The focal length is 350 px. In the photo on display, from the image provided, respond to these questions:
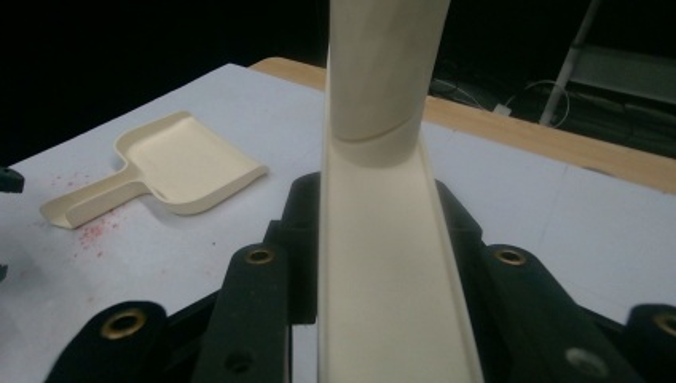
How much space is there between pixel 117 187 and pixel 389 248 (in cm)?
33.2

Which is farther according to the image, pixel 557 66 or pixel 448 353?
pixel 557 66

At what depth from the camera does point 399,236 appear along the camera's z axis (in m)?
0.08

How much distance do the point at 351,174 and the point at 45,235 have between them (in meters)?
0.35

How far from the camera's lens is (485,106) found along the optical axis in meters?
1.69

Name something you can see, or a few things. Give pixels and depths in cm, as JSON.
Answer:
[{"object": "cream dustpan", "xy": [179, 163], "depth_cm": 38.1}, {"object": "handle", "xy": [383, 240], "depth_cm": 7.9}]

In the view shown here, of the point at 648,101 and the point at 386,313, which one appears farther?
the point at 648,101

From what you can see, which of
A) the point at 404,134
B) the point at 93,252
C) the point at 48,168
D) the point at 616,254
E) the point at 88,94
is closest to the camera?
the point at 404,134

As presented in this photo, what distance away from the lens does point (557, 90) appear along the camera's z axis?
140.1 centimetres

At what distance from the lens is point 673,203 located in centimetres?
30.6

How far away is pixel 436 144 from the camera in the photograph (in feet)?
1.27

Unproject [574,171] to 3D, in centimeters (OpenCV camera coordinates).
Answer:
(23.7, -2.0, 34.4)

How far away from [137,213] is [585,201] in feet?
1.36

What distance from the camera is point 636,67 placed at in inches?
48.94

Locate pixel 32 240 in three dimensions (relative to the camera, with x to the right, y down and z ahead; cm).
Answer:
(-27.3, 4.4, 30.9)

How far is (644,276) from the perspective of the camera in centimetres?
25.4

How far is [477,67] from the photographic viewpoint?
1712 millimetres

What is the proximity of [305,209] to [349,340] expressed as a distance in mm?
36
